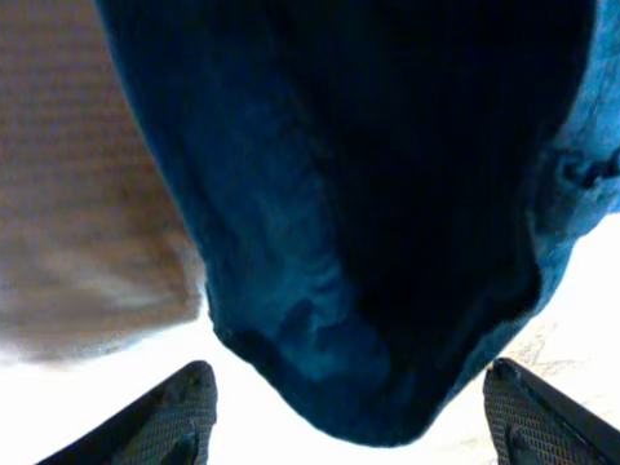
Input: Horizontal and vertical move so the jaws point at the navy garment near <318, 137>?
Output: Left: 0.7 centimetres / up: 4.9 centimetres.
Input: Still short of the navy garment near <318, 137> after the jaws advance 1.6 centimetres straight ahead? (yes/no)
Output: Yes.
